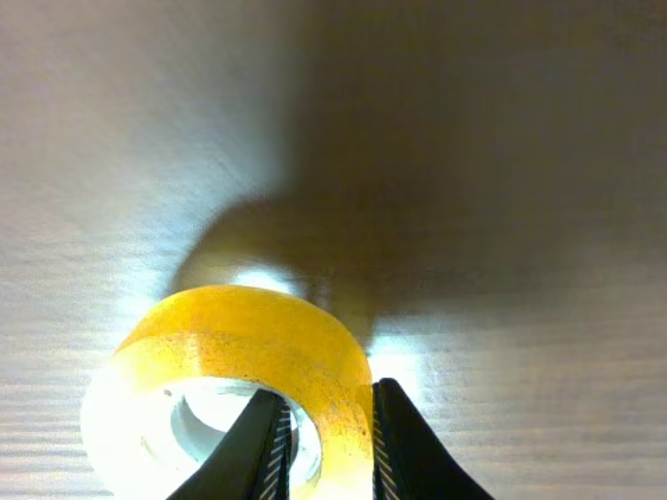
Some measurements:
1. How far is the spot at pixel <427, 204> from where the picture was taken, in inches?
4.1
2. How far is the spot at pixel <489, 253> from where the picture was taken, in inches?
4.2
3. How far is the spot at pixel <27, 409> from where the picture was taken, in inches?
5.2
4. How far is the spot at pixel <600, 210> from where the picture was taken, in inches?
4.0
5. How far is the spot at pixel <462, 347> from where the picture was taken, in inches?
4.6
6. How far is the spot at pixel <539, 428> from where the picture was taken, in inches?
4.9
